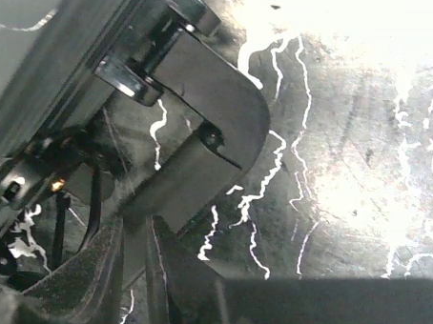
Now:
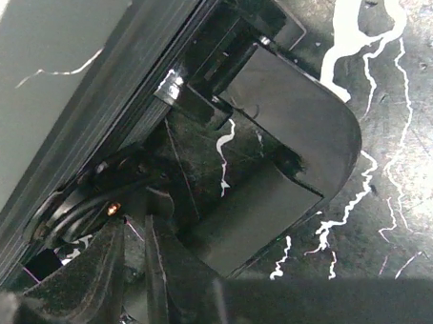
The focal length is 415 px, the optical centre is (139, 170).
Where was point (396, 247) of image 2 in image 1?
[303, 215]
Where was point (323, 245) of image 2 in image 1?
[245, 217]
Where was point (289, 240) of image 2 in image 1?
[216, 215]
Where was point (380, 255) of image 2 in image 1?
[291, 223]
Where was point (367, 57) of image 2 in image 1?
[274, 52]
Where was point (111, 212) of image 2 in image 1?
[55, 187]
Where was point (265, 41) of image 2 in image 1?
[190, 28]
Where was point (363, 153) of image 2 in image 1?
[274, 134]
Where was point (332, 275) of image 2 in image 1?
[253, 245]
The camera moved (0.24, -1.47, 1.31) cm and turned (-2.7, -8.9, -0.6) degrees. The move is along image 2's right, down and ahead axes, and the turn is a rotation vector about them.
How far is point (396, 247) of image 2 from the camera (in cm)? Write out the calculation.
Same point in image 1: (303, 215)
Lens distortion: small
Corrected for the turn = (303, 215) rotated by (2.7, 8.9, 0.6) degrees = (382, 200)
Disparity in y = 200 − 247 = -47 px
Pixels from centre = 200 − 170 = 30 px
Depth = (focal length × move down − pixels from centre × move ahead) ÷ disparity = (415 × (-1.47) − 30 × 1.31) ÷ (-47) = (-610.05 − 39.3) ÷ (-47) = -649.35 ÷ (-47) = 13.8 cm
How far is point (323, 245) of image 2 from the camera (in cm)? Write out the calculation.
Same point in image 1: (245, 217)
Lens distortion: small
Corrected for the turn = (245, 217) rotated by (2.7, 8.9, 0.6) degrees = (316, 201)
Disparity in y = 201 − 245 = -44 px
Pixels from centre = 201 − 170 = 31 px
Depth = (focal length × move down − pixels from centre × move ahead) ÷ disparity = (415 × (-1.47) − 31 × 1.31) ÷ (-44) = (-610.05 − 40.61) ÷ (-44) = -650.66 ÷ (-44) = 14.8 cm
